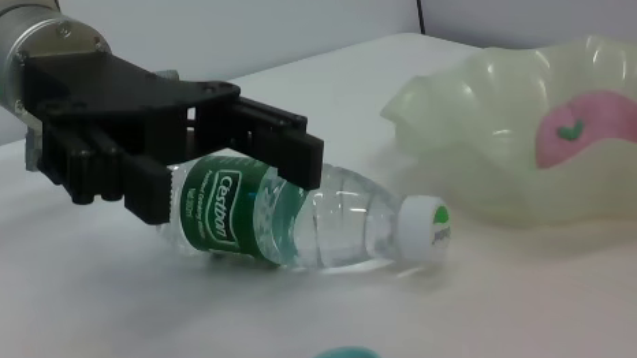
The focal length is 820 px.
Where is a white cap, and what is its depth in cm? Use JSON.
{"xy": [423, 216], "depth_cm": 42.2}
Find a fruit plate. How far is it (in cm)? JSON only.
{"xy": [468, 119], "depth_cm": 58.0}
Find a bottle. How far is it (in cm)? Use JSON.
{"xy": [234, 208], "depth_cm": 46.9}
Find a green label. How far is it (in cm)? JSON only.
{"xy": [222, 185], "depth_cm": 48.1}
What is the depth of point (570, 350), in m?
0.364
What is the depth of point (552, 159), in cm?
49.3
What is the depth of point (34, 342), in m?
0.462
